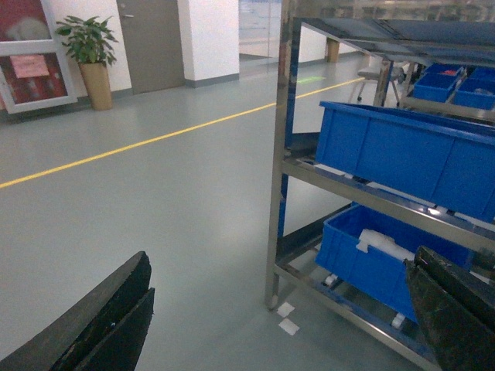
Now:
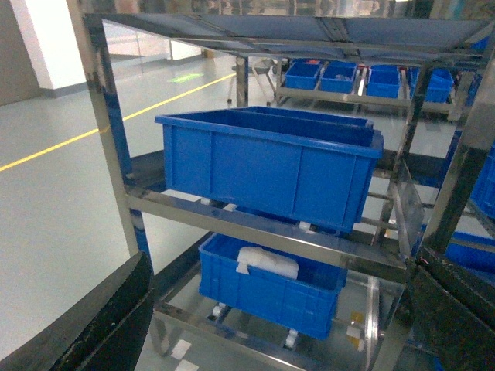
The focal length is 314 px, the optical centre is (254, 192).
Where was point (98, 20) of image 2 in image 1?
[299, 22]
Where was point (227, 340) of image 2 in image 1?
[336, 304]
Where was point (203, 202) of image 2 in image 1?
[346, 177]
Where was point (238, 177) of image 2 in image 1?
[385, 159]
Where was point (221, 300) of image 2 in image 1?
[334, 272]
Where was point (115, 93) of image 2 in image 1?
[296, 79]
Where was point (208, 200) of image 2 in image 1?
[351, 176]
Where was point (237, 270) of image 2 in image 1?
[357, 247]
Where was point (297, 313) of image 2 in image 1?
[408, 298]
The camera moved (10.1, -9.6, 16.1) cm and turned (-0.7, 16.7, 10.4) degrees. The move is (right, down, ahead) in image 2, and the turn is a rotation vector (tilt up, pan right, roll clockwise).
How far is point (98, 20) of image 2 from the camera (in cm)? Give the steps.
Same point in image 1: (299, 22)
Lens distortion: small
Without the rotation = (299, 22) rotated by (0.7, -16.7, -10.4) degrees = (175, 17)
Shift in x = 175 − 98 = 77 px
Pixels from centre = 175 − 254 = -79 px
Depth = (focal length × move right − pixels from centre × move ahead) ÷ shift = (314 × 10.1 − (-79) × 16.1) ÷ 77 = (3171.4 − (-1271.9)) ÷ 77 = 4443.3 ÷ 77 = 57.7 cm
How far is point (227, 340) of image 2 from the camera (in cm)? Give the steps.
Same point in image 1: (336, 304)
Lens distortion: small
Without the rotation = (336, 304) rotated by (0.7, -16.7, -10.4) degrees = (261, 288)
Shift in y = 288 − 340 = -52 px
Pixels from centre = 288 − 192 = 96 px
Depth = (focal length × move down − pixels from centre × move ahead) ÷ shift = (314 × (-9.6) − 96 × 16.1) ÷ (-52) = (-3014.4 − 1545.6) ÷ (-52) = -4560 ÷ (-52) = 87.7 cm
